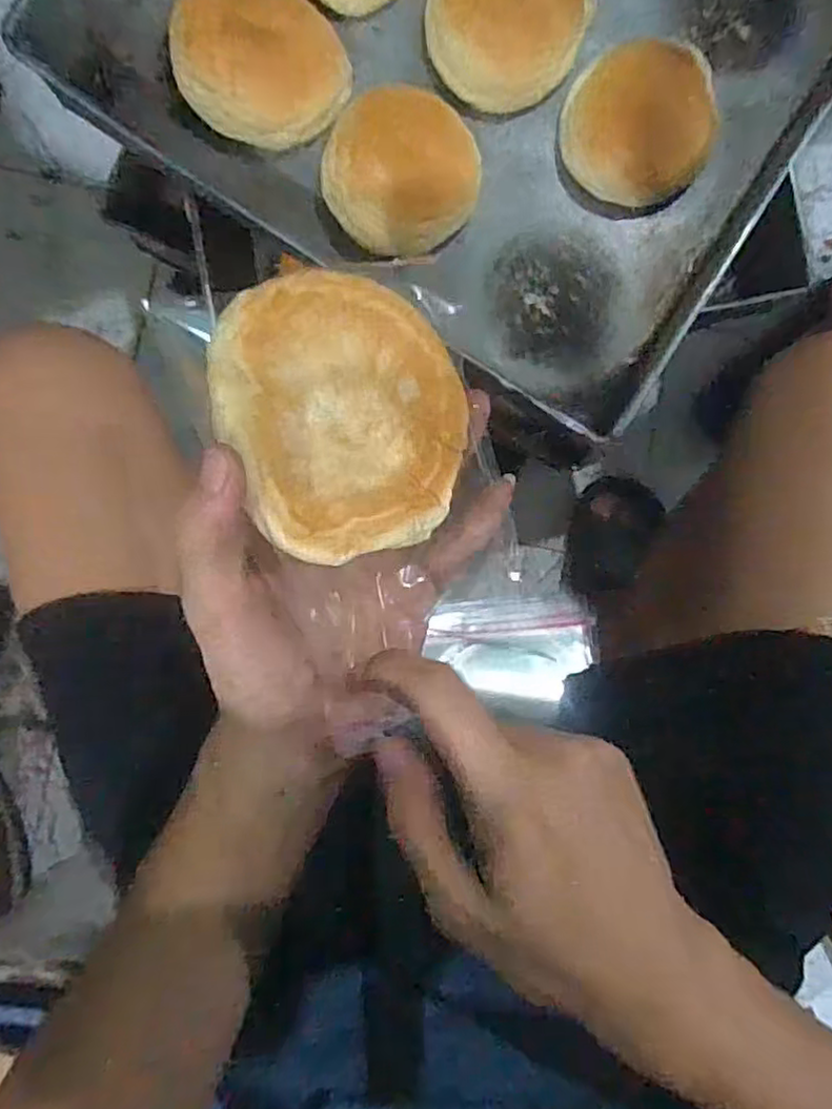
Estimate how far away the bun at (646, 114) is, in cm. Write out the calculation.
Endpoints: (638, 39), (637, 212)
True span: about 11.1 cm
Span in pixels = sqrt((638 - 637)^2 + (212 - 39)^2) = 173 px
Focal length: about 700 px
Distance from the camera = focal length * true span / span in pixels = 700 * 11.1 / 173 = 44.9 cm
